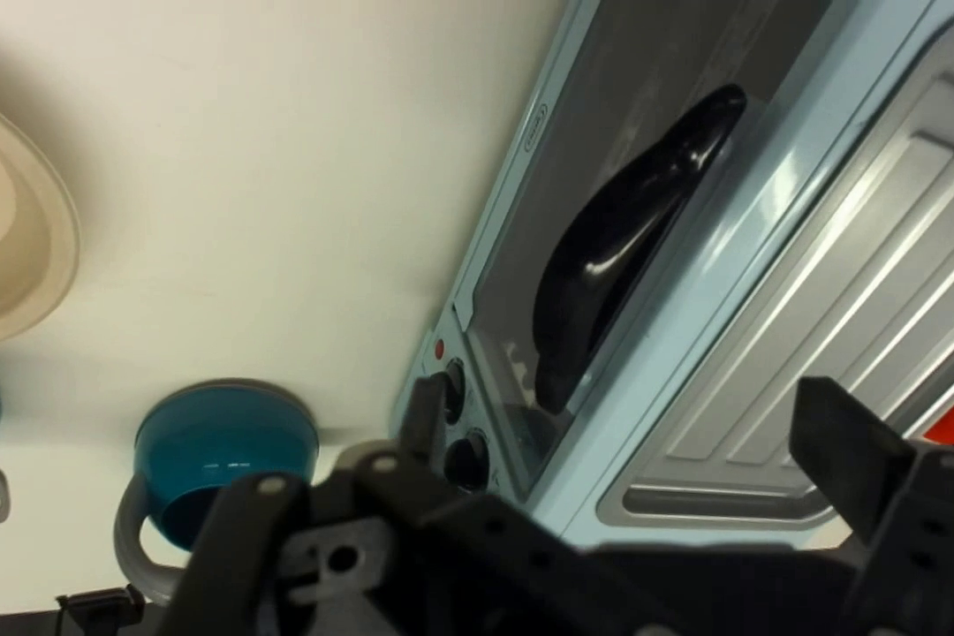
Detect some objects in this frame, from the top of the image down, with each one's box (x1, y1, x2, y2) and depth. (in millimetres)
1. black eggplant: [533, 85, 746, 413], 224 mm
2. teal pot: [114, 380, 319, 604], 418 mm

